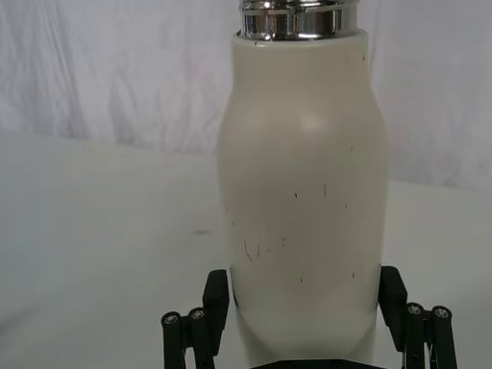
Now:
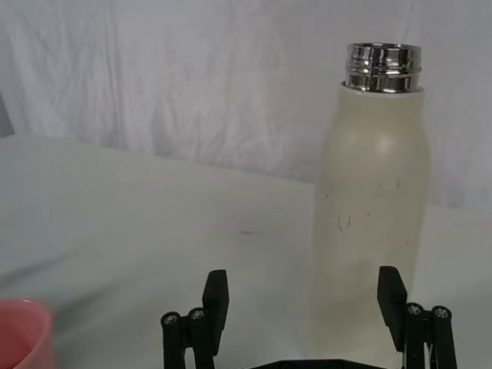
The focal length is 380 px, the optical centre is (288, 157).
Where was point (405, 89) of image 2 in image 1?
[334, 32]
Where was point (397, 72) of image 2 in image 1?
[317, 2]
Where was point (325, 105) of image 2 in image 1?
hidden
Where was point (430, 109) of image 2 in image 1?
[416, 72]
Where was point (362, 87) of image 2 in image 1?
[266, 35]
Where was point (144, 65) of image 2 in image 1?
[94, 42]
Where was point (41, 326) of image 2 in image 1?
out of view
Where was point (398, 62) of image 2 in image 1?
out of view
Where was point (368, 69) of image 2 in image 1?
[270, 1]
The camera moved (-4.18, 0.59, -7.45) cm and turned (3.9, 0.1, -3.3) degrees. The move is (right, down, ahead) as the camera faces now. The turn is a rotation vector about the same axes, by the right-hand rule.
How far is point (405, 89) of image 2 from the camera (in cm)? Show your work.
Match in image 1: (334, 32)
Lens distortion: small
Corrected for the turn = (334, 32) rotated by (-3.9, -0.1, 3.3) degrees = (339, 63)
Parallax in x = 339 − 405 = -66 px
Pixels from centre = 339 − 288 = 51 px
Depth = (focal length × move right − pixels from centre × move ahead) / parallax = (380 × (-4.18) − 51 × (-7.45)) / (-66) = (-1588.4 − (-379.95)) / (-66) = -1208.45 / (-66) = 18.3 cm
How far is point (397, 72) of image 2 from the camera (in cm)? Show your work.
Match in image 1: (317, 2)
Lens distortion: small
Corrected for the turn = (317, 2) rotated by (-3.9, -0.1, 3.3) degrees = (324, 33)
Parallax in x = 324 − 397 = -73 px
Pixels from centre = 324 − 288 = 36 px
Depth = (focal length × move right − pixels from centre × move ahead) / parallax = (380 × (-4.18) − 36 × (-7.45)) / (-73) = (-1588.4 − (-268.2)) / (-73) = -1320.2 / (-73) = 18.1 cm
